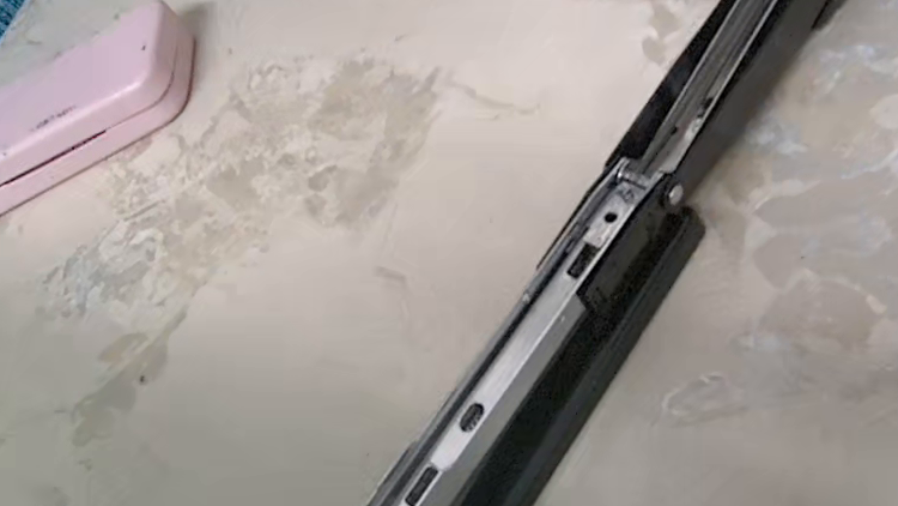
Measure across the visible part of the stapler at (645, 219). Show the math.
Real size ≈ 3.8 cm
Edges: (595, 184), (693, 252)
Size in pixels = √((693 - 595)² + (252 - 184)²) = 119 px
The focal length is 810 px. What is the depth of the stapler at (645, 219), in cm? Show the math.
Distance from the camera = focal length × real size / size in pixels = 810 × 3.8 / 119 = 25.9 cm
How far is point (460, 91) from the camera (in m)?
0.34
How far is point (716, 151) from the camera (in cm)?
25.3
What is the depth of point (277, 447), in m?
0.30
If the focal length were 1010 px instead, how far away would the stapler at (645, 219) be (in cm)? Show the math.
Distance from the camera = focal length × real size / size in pixels = 1010 × 3.8 / 119 = 32.3 cm
